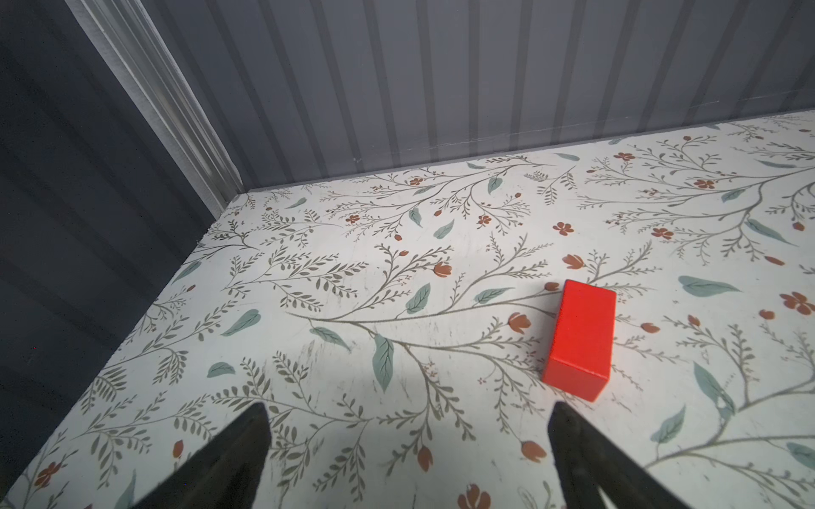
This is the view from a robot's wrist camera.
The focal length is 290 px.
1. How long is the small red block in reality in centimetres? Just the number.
6.2
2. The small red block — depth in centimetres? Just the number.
15.0
